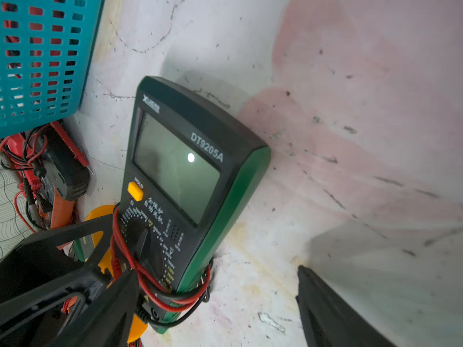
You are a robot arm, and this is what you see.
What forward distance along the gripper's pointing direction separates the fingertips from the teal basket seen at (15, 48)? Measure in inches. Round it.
approximately 4 in

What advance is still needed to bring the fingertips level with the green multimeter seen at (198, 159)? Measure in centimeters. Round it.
approximately 2 cm

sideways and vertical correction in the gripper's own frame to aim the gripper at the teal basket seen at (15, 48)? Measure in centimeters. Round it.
14 cm to the left; 10 cm up

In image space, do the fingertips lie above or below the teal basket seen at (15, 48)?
below

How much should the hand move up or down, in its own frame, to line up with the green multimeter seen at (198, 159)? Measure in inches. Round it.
2 in up

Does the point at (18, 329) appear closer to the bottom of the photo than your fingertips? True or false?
true

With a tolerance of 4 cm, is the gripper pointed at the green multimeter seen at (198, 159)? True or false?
false

